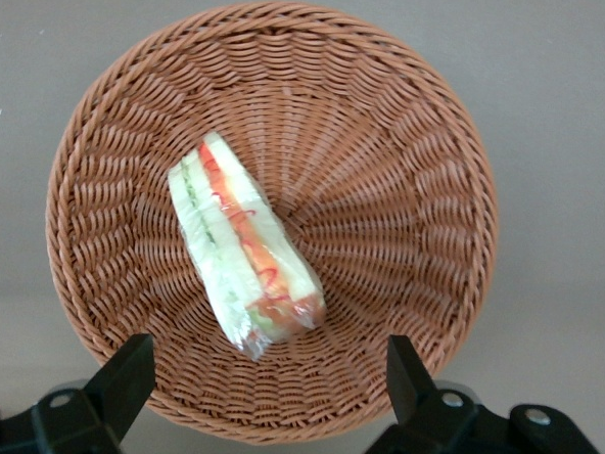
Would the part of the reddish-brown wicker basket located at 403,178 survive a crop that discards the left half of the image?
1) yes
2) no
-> 1
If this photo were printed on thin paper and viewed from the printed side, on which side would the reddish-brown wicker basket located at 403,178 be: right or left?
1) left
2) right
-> 2
